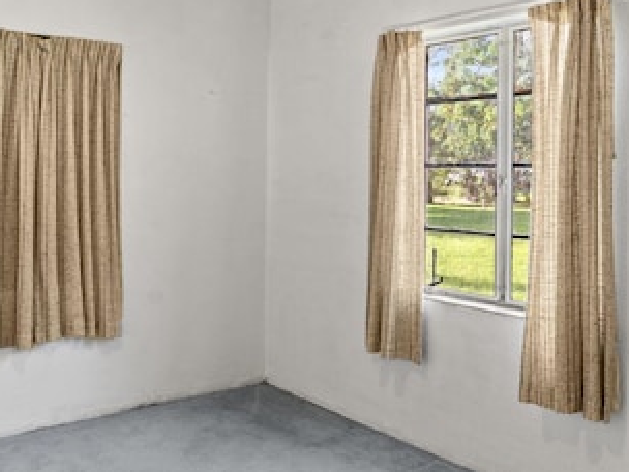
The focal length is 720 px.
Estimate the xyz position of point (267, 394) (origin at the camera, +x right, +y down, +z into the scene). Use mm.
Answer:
(-307, 975, 4622)

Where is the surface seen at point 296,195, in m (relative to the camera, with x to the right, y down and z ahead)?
(-0.12, -0.25, 4.53)

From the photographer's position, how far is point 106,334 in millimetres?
3967

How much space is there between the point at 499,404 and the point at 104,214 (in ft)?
7.15

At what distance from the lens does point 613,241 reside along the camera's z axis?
3.11m

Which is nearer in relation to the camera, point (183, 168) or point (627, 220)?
point (627, 220)

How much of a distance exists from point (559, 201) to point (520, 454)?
1157 millimetres

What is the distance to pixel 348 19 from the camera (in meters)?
4.13

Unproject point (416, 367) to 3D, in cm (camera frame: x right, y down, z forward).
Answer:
(50, 66, 393)

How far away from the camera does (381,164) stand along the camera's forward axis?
3867 mm

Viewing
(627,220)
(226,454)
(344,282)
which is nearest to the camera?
(627,220)

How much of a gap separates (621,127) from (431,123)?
1.03 metres

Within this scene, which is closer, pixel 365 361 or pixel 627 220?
pixel 627 220

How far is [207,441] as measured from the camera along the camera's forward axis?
378 centimetres

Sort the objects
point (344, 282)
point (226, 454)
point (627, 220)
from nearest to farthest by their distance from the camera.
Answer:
point (627, 220), point (226, 454), point (344, 282)

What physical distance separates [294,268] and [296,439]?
3.59 ft

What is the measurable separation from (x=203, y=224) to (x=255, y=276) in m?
0.53

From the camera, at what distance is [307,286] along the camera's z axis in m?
4.53

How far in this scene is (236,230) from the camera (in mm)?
4626

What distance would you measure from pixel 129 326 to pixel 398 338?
150 centimetres

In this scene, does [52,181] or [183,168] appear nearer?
[52,181]

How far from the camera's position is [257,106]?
465cm

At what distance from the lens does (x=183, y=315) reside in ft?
14.5
